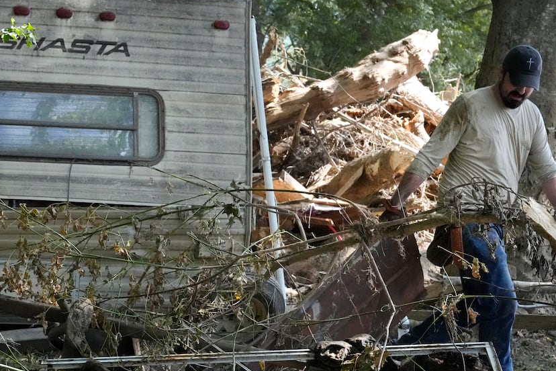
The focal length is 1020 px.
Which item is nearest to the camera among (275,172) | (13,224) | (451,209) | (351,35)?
(451,209)

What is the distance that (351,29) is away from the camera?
79.8 feet

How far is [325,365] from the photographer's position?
14.8ft

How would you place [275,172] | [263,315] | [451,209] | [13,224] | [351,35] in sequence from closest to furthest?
[451,209]
[263,315]
[13,224]
[275,172]
[351,35]

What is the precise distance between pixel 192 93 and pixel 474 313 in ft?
13.4

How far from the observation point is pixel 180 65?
26.9ft

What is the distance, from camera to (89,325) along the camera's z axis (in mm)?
4860

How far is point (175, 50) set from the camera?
8.21 metres

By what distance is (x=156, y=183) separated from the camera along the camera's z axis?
7.88 metres

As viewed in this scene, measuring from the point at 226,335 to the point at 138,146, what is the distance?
3384 millimetres

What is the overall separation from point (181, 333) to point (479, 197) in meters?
1.53

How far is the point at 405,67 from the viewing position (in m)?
11.3

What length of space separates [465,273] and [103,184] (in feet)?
10.6

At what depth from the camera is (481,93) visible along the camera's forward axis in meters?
6.12

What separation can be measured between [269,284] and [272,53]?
25.3ft

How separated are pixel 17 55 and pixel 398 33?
1685 centimetres

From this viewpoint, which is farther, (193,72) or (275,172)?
(275,172)

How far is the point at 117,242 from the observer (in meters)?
4.99

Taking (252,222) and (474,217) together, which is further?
(252,222)

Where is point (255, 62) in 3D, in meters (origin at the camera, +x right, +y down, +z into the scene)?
(-0.19, -1.02, 8.50)

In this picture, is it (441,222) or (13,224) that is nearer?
(441,222)

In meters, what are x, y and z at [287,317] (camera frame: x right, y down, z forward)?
(0.04, 0.66, 5.11)

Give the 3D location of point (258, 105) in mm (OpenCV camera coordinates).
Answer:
(-167, -661, 8502)
